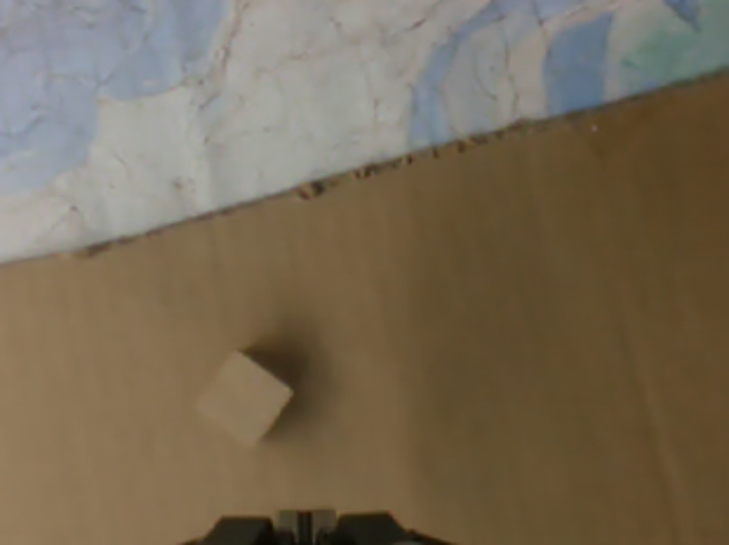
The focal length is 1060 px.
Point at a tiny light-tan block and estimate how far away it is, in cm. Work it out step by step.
Pixel: (248, 398)
Opposite edges: (215, 378), (273, 422)
Size in pixels = sqrt((273 - 215)^2 + (422 - 378)^2) = 73 px
Actual size ≈ 2.0 cm
Depth = focal length * actual size / size in pixels = 1060 * 2.0 / 73 = 29.0 cm
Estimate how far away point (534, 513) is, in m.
0.31
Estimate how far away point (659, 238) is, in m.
0.31
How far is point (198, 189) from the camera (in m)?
0.32
